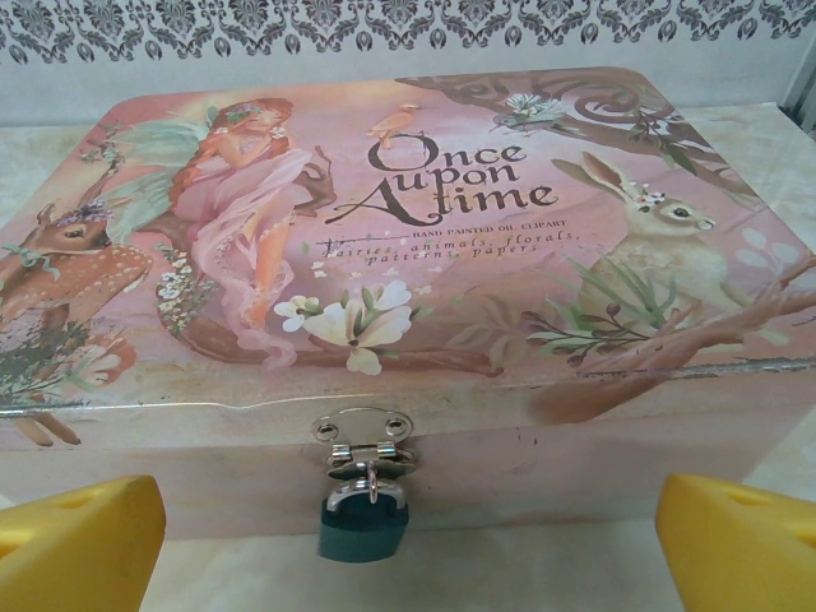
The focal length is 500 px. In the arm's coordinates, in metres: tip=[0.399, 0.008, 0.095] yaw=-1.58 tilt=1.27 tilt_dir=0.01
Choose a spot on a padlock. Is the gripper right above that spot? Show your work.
Padlock: pixel (364, 529)
Where the gripper would land: (411, 502)
Error right in the image ~ -0.015 m
Error up in the image ~ 0.015 m (measured in the arm's xy plane; from this camera angle, the point appears below the landing spot)
Image right, in the arm's axes = (cos(yaw), sin(yaw)) = (cos(-1.58), sin(-1.58)) = (-0.009, -1.000)
Image up, in the arm's axes = (-sin(yaw), cos(yaw)) = (1.000, -0.009)
Move = error right * image right + error up * image up = -0.015 * (-0.009, -1.000) + 0.015 * (1.000, -0.009) = (0.015, 0.015) m
New position = tip + move = (0.399, 0.008) + (0.015, 0.015) = (0.414, 0.023) m
Distance to move = sqrt(0.015**2 + 0.015**2) = 0.021 m
Lined up (within 0.02 m)? 0.021 >= 0.02, so no
